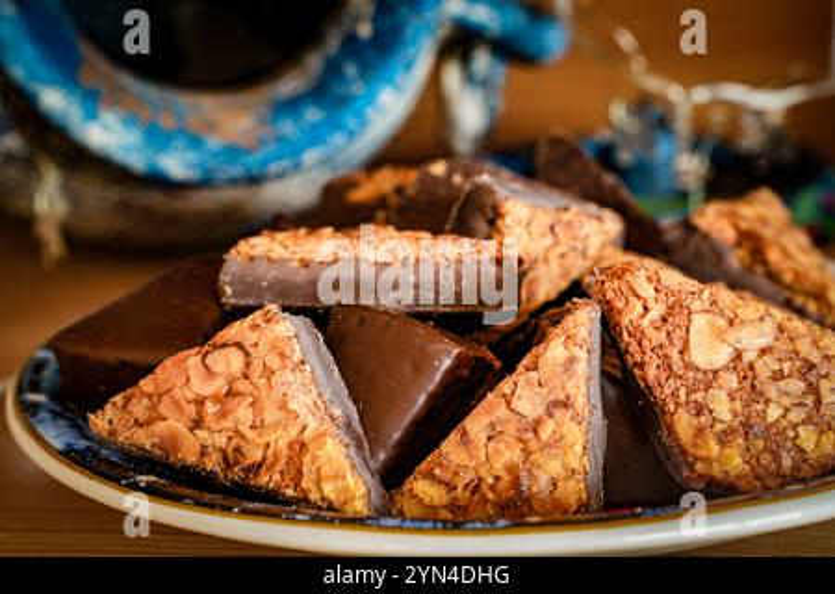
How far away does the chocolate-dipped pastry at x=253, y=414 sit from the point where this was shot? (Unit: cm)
33.4 centimetres
